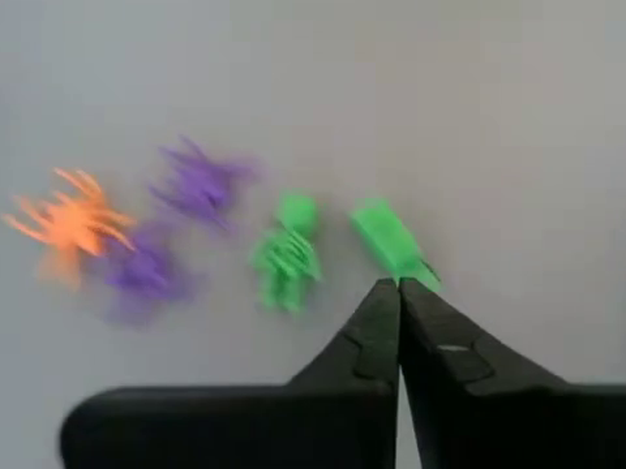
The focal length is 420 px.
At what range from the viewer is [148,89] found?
14.5 centimetres

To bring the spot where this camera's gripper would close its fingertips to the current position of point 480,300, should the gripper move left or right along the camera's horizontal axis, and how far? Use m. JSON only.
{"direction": "right", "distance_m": 0.034}

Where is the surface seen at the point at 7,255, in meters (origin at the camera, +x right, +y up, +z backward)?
(-0.090, -0.006, -0.135)

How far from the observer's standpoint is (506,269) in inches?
5.41

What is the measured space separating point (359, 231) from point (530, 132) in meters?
0.07

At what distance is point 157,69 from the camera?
14.6 centimetres

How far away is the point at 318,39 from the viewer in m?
0.15

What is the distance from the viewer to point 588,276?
0.451 feet

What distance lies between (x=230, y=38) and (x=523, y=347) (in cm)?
14.4

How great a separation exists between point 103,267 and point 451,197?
4.44 inches

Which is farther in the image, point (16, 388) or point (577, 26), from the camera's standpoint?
point (577, 26)

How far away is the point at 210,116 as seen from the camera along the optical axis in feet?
0.47

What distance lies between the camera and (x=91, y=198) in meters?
0.14

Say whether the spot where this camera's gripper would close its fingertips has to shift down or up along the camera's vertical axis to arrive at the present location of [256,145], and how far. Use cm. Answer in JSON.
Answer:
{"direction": "up", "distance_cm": 4.7}

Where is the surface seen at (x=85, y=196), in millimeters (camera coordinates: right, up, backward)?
(-70, 12, -138)

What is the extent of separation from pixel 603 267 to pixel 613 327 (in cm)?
2.1

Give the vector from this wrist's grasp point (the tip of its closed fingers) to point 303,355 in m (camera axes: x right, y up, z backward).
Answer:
(-0.024, -0.019, -0.024)

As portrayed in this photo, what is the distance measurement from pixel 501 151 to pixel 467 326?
91 millimetres

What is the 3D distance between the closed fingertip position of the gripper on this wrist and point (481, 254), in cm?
4.8

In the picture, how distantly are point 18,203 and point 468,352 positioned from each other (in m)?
0.14

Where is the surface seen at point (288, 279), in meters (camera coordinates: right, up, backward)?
(-0.007, -0.014, -0.132)

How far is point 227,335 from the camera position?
0.13 meters

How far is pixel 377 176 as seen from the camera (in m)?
0.14

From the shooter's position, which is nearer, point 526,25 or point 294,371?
point 294,371
